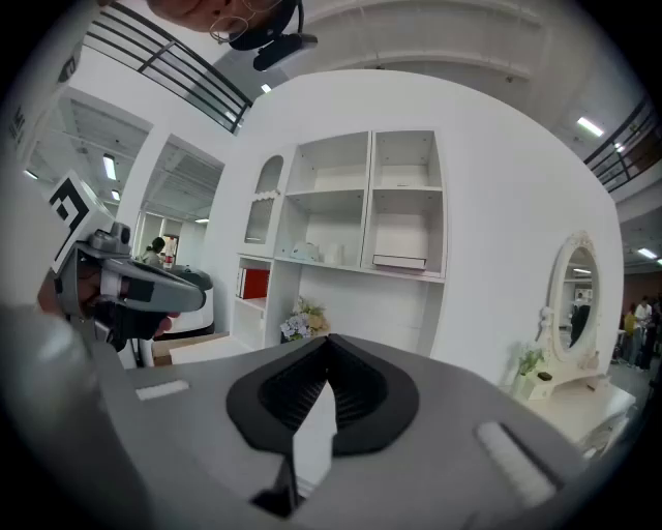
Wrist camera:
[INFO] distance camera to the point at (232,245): 1.215 m.
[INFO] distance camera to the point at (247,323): 0.838 m.
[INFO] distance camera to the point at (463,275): 0.580 m.
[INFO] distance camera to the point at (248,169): 1.270 m.
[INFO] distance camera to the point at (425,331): 0.546 m.
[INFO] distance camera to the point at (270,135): 1.224 m.
